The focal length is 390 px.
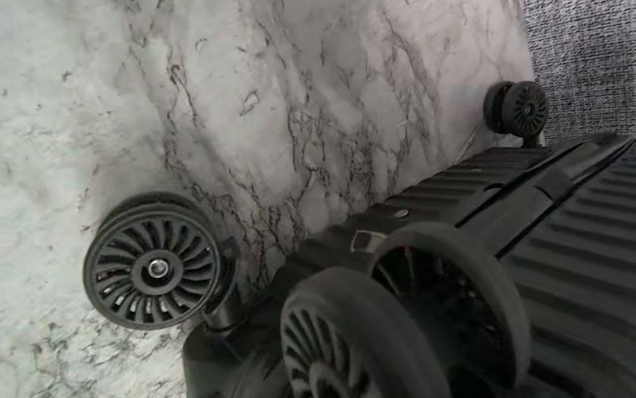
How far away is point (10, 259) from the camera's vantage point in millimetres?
200

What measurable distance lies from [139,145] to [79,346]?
9.5cm

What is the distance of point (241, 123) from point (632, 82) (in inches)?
17.10

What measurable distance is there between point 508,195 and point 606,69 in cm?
31.1

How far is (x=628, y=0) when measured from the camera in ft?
1.148

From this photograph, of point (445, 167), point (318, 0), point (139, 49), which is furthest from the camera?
point (445, 167)

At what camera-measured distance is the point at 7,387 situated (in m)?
0.206

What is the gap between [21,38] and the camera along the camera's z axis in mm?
190

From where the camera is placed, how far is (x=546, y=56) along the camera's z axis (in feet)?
1.416

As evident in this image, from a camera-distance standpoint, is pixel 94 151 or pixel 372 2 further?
pixel 372 2

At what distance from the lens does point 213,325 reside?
21.3cm

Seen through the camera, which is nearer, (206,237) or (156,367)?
(206,237)

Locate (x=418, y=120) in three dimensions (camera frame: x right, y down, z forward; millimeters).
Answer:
(89, -64, 331)

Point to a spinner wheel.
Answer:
(362, 394)

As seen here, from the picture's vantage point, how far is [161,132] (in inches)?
8.82

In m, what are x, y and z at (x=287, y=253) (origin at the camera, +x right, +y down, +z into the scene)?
(-0.017, 0.034, 0.277)

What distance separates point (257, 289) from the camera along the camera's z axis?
268 mm

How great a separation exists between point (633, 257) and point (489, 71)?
0.271 m
